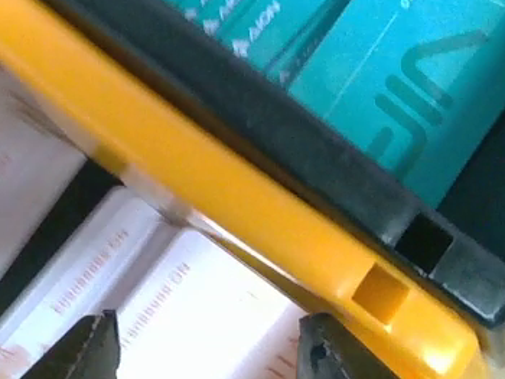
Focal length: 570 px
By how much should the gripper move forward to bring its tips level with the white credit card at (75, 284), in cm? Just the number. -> 4.5
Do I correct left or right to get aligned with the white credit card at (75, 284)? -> left
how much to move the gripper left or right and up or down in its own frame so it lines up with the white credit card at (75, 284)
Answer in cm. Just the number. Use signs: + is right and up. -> -3.4, -2.3
